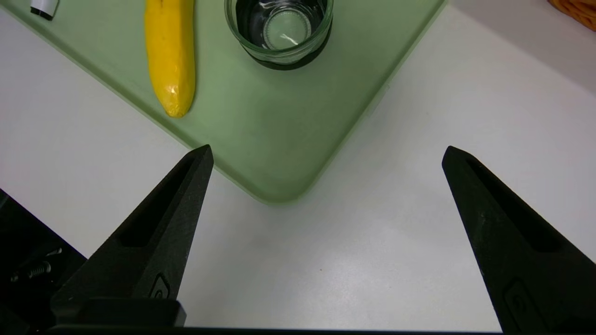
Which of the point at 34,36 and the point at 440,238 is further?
the point at 34,36

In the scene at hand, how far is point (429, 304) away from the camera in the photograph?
0.825ft

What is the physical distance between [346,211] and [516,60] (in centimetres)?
18.7

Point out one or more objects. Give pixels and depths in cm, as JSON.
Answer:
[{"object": "banana", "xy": [170, 56], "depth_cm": 23.5}]

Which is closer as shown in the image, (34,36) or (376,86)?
(376,86)

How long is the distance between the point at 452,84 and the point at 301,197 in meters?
0.16

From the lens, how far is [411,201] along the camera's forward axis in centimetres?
25.3

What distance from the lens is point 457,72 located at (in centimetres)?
25.0

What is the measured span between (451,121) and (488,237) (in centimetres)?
18.8

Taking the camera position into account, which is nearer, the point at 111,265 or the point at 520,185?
the point at 111,265

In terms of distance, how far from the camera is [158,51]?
234 mm

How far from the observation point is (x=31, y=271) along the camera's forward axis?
14.80 inches

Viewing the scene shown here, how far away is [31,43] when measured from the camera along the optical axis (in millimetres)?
281

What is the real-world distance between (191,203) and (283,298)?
0.637ft

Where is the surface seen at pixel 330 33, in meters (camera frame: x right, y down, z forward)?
(0.024, -0.110, 0.244)

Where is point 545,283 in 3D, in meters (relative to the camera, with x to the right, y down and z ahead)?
(0.053, 0.025, 0.065)

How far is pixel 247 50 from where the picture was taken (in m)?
0.22

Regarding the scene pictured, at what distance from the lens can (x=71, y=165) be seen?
10.96 inches
